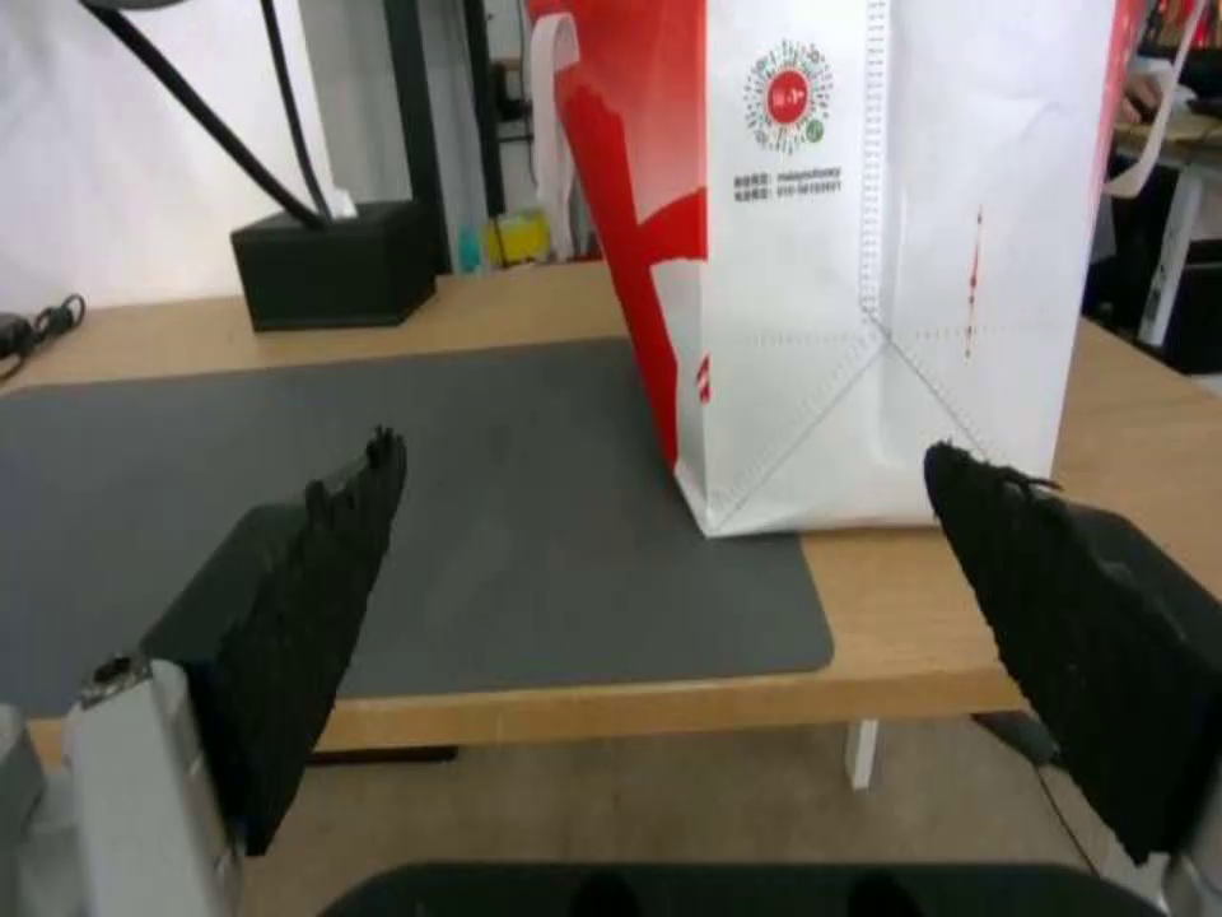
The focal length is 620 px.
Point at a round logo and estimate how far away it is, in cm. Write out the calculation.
Pixel: (788, 94)
Endpoints: (745, 97), (830, 97)
Span in pixels = 830 - 745 = 85 px
Physical span ≈ 4.4 cm
Distance = focal length * physical span / span in pixels = 620 * 4.4 / 85 = 32.1 cm
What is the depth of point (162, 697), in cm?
6.8
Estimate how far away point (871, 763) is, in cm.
122.8
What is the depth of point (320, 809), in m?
1.224
